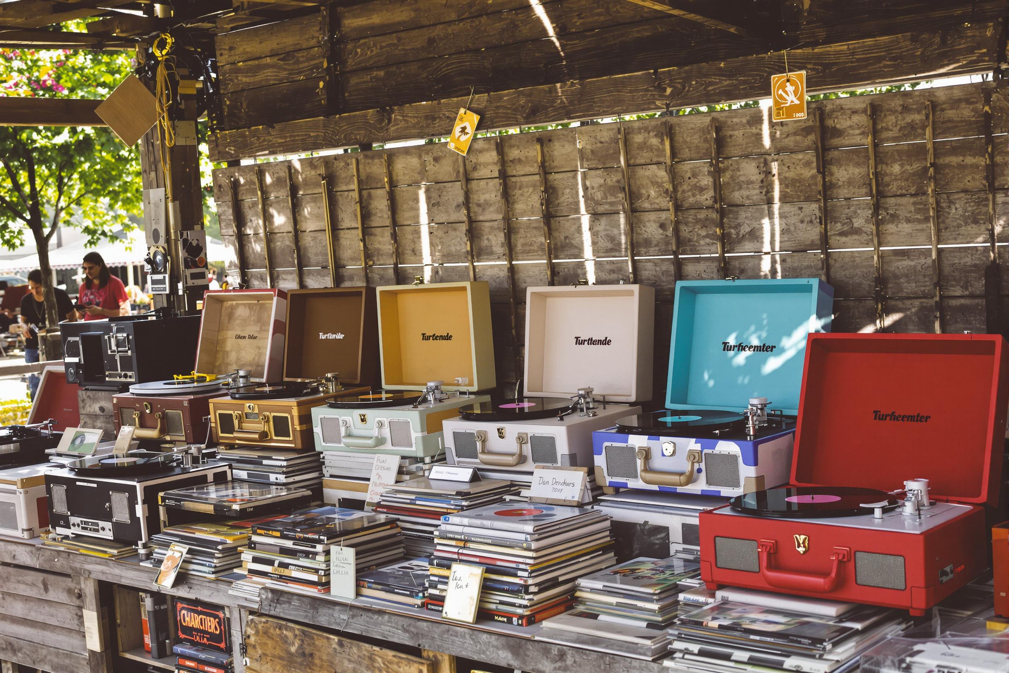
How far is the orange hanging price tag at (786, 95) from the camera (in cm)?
326.2
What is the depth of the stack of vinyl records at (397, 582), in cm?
282.8
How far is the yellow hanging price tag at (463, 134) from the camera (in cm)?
412.1
